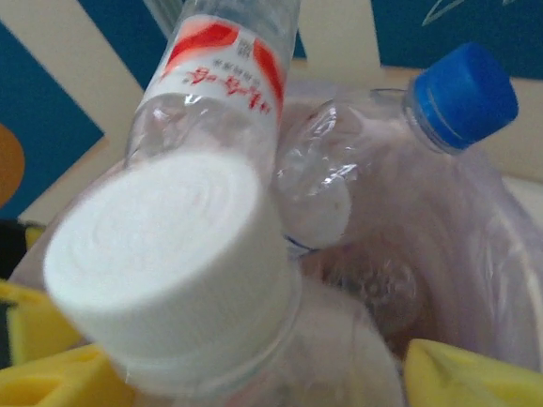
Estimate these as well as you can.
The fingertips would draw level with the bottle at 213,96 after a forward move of 77 mm.
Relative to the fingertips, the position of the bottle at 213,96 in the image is higher.
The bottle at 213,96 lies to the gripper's left.
